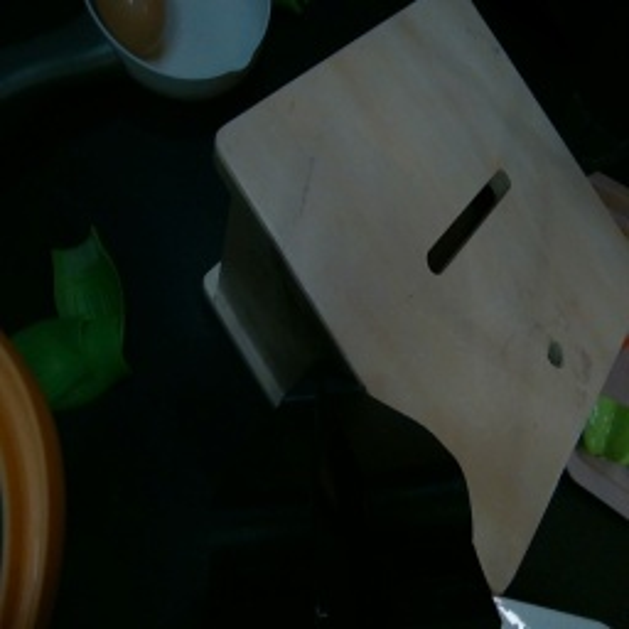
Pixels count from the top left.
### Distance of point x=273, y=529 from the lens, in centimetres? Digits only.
7.1

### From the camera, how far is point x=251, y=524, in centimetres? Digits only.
7.1

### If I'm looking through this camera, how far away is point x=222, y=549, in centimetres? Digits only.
7.0

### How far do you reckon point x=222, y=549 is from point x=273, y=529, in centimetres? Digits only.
1.0

